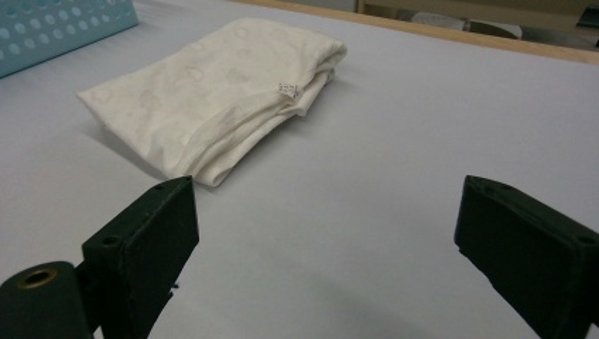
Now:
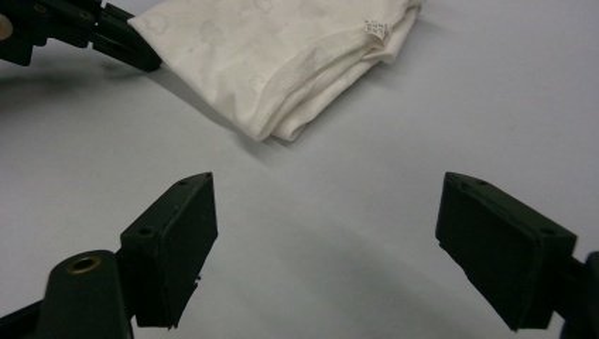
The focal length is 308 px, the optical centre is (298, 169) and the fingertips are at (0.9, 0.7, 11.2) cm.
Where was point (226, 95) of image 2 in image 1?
[157, 149]
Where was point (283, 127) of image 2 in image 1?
[206, 175]
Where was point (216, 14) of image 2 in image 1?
[155, 85]
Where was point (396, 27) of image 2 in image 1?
[307, 87]
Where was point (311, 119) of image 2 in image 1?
[232, 166]
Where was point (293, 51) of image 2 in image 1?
[217, 110]
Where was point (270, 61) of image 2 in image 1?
[197, 119]
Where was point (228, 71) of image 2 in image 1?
[160, 130]
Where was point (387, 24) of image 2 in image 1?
[298, 85]
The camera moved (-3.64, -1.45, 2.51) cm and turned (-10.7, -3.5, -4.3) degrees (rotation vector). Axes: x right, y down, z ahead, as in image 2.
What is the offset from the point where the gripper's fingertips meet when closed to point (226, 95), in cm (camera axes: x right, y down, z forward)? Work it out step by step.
Match in image 1: (157, 149)
Lens distortion: small
With the camera's turn undone = (157, 149) rotated by (10.7, 3.5, 4.3) degrees = (179, 81)
Shift in x = 179 - 226 = -47 px
Pixels from centre = 179 - 298 = -119 px
Depth = (focal length * move right - pixels from centre * move ahead) / shift = (308 * (-3.64) - (-119) * 2.51) / (-47) = (-1121.12 - (-298.69)) / (-47) = -822.43 / (-47) = 17.5 cm
Right of the camera = (x - centre x) * depth / focal length = (226 - 298) * 17.5 / 308 = -4.1 cm
Down from the camera = (y - centre y) * depth / focal length = (95 - 169) * 17.5 / 308 = -4.2 cm
From the fingertips = (right, down, depth) - fingertips = (-4.1, -4.2, 17.5) - (0.9, 0.7, 11.2) = (-5.0, -4.9, 6.3) cm
If I closed now, would that point be between the fingertips? no
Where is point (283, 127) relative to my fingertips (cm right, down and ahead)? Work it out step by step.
Match in image 1: (206, 175)
Lens distortion: small
With the camera's turn undone = (206, 175) rotated by (10.7, 3.5, 4.3) degrees = (227, 111)
Shift in x = 227 - 283 = -56 px
Pixels from centre = 227 - 298 = -71 px
Depth = (focal length * move right - pixels from centre * move ahead) / shift = (308 * (-3.64) - (-71) * 2.51) / (-56) = (-1121.12 - (-178.21)) / (-56) = -942.91 / (-56) = 16.8 cm
Right of the camera = (x - centre x) * depth / focal length = (283 - 298) * 16.8 / 308 = -0.8 cm
Down from the camera = (y - centre y) * depth / focal length = (127 - 169) * 16.8 / 308 = -2.3 cm
From the fingertips = (right, down, depth) - fingertips = (-0.8, -2.3, 16.8) - (0.9, 0.7, 11.2) = (-1.7, -3.0, 5.6) cm
If I closed now, would that point be between the fingertips? no
